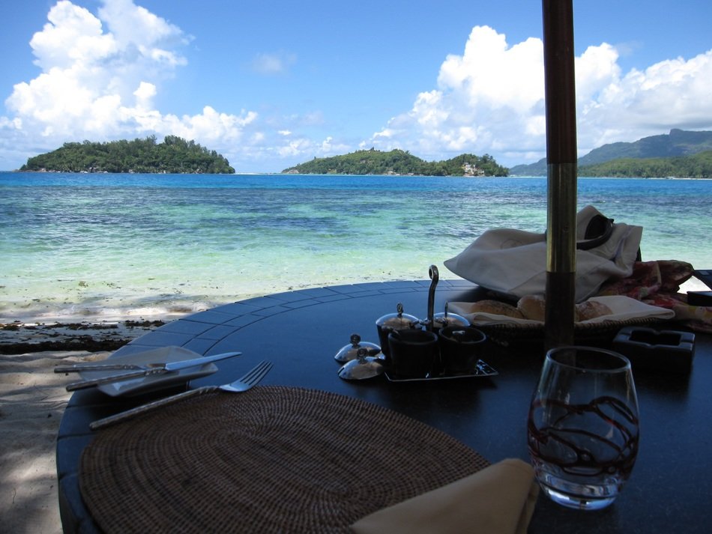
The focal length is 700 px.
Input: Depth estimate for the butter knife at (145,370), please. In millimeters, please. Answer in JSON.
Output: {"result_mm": 733}
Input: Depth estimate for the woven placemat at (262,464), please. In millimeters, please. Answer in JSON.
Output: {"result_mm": 592}
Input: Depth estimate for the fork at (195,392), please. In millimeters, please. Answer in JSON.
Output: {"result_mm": 710}
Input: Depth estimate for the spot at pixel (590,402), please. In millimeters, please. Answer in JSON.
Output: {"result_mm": 521}
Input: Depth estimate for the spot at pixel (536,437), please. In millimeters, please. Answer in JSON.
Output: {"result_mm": 539}
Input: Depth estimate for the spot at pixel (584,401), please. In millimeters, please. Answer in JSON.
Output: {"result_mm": 522}
